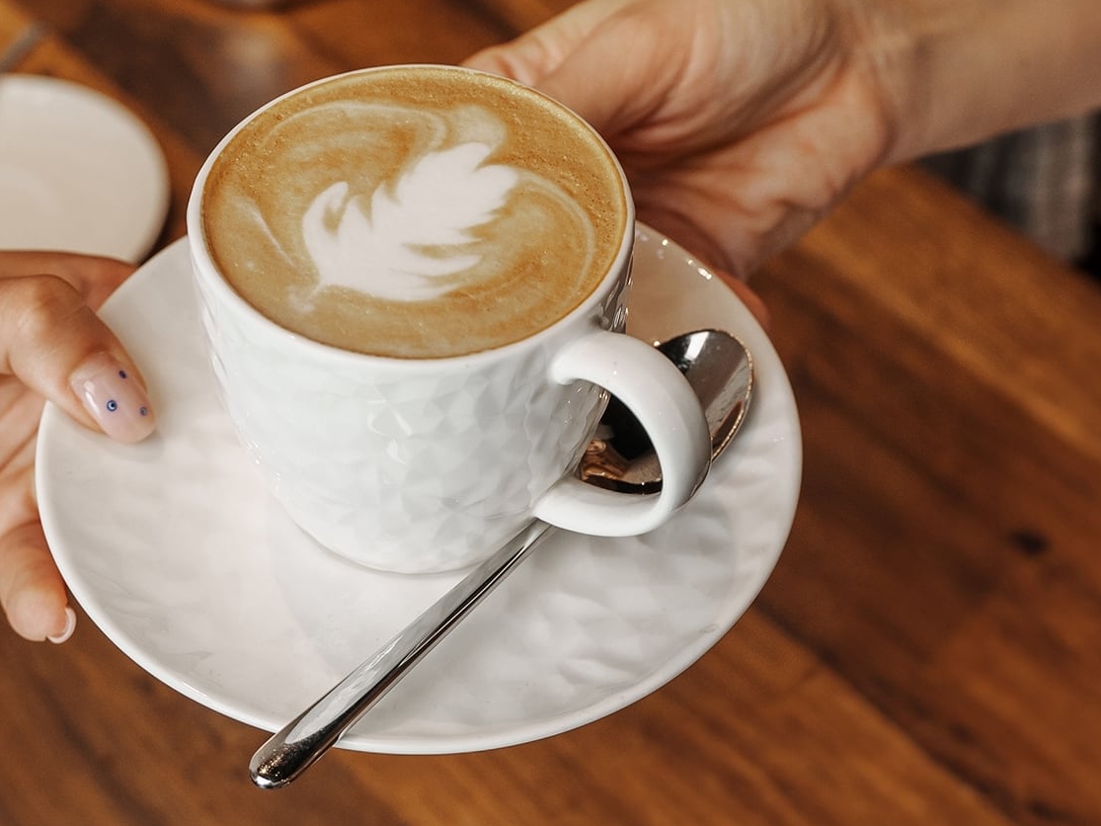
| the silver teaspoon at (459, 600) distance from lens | 500 mm |
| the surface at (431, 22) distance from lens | 776 mm |
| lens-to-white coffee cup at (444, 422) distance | 471 mm |
